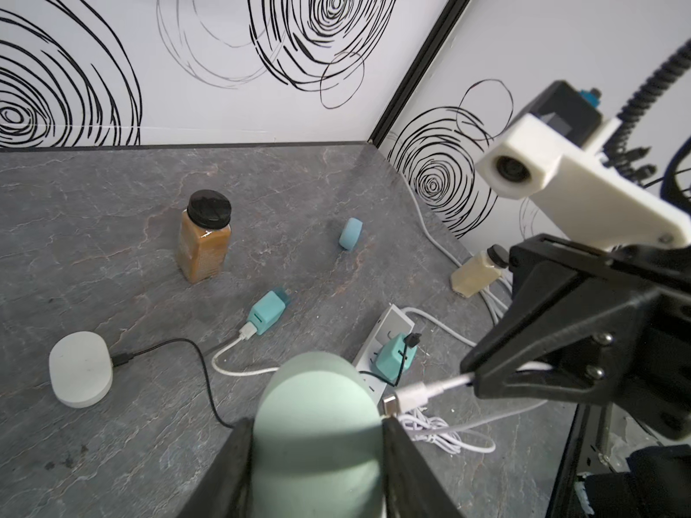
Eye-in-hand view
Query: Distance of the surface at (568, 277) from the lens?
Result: 178 millimetres
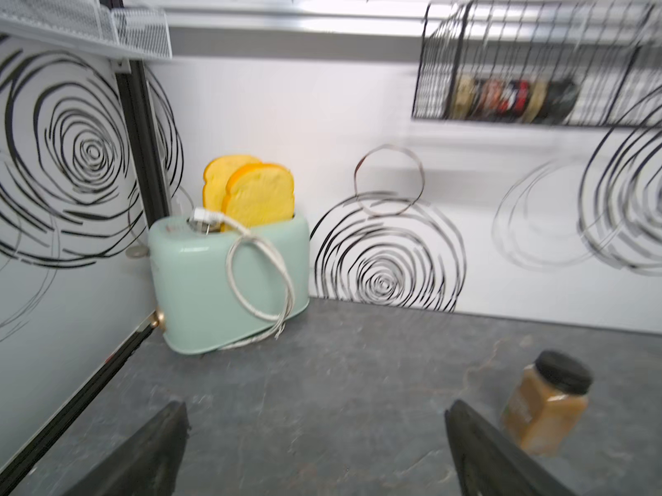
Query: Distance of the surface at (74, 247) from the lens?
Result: 345 millimetres
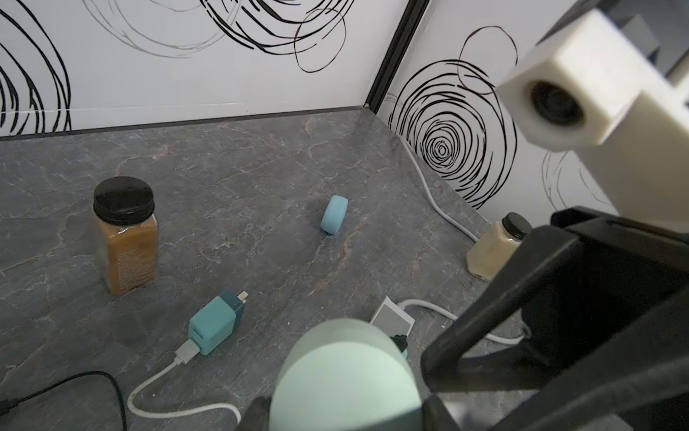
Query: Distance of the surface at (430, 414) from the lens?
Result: 84 millimetres
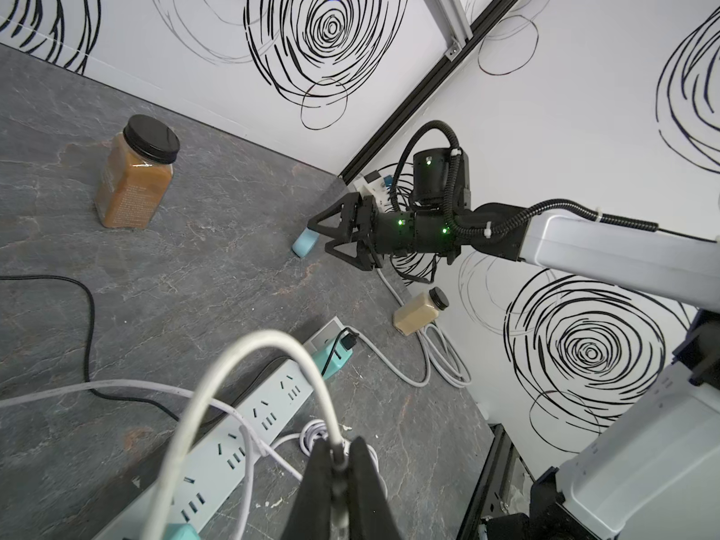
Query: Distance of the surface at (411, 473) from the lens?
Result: 419 millimetres
